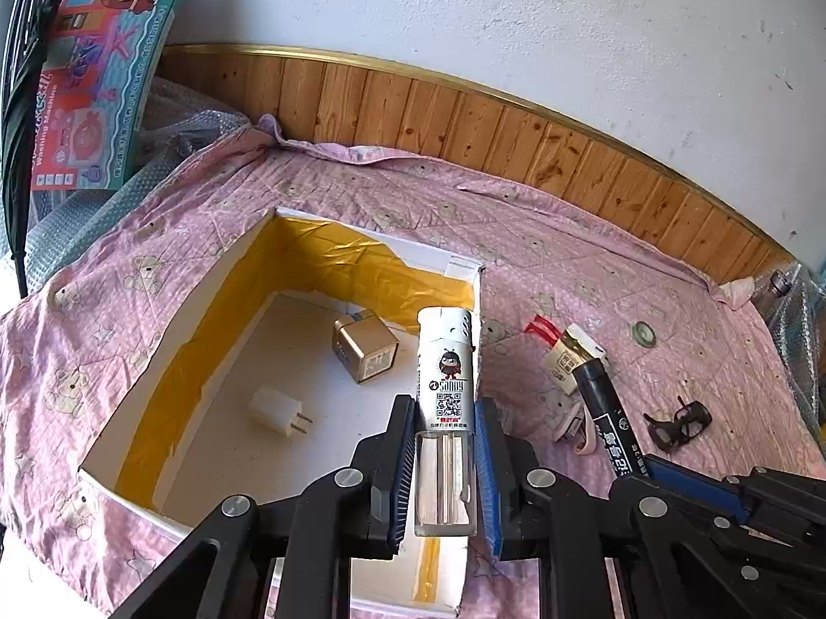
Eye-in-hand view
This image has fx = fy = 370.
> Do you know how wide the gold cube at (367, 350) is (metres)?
0.058 metres
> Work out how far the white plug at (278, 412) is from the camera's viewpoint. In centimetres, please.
29.4 centimetres
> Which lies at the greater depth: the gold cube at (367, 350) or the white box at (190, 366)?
the gold cube
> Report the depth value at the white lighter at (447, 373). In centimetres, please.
12.3 centimetres
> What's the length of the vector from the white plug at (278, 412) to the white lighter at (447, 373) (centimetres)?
23.5 centimetres
